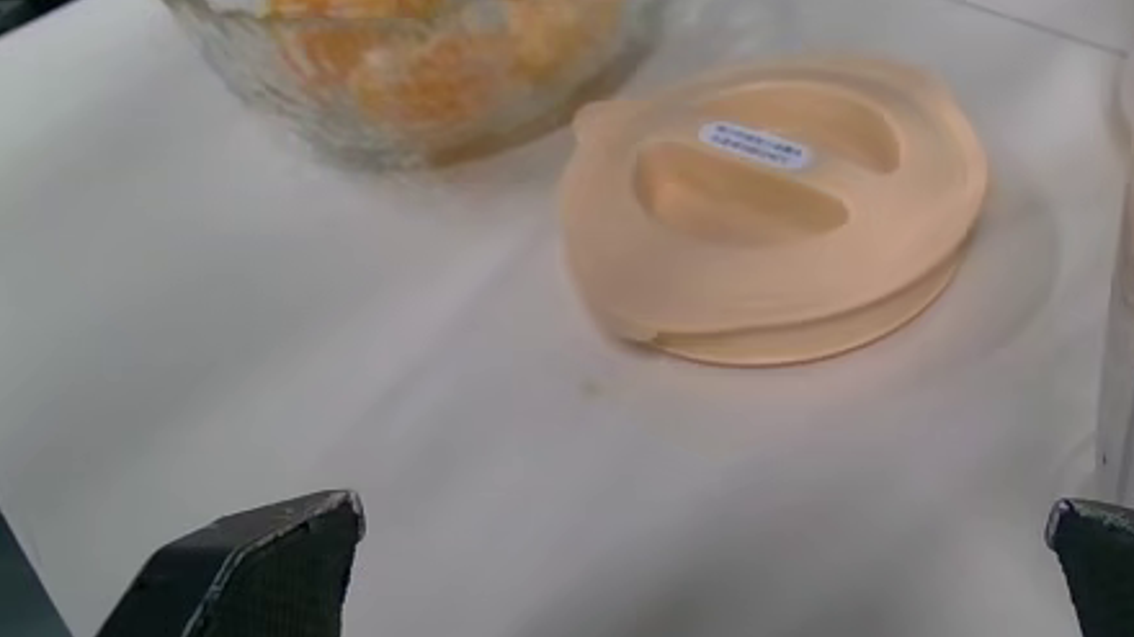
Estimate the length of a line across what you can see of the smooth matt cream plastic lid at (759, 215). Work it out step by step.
Physical size ≈ 12.8 cm
Edge pixels: (565, 242), (986, 185)
Size in pixels = √((986 − 565)² + (242 − 185)²) = 425 px
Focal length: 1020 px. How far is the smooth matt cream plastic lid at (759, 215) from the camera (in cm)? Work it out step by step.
Distance = focal length × physical size / size in pixels = 1020 × 12.8 / 425 = 30.7 cm
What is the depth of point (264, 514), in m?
0.087
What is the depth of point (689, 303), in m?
0.291
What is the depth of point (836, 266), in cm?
29.0
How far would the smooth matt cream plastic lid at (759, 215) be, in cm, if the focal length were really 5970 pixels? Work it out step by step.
Distance = focal length × physical size / size in pixels = 5970 × 12.8 / 425 = 179.8 cm
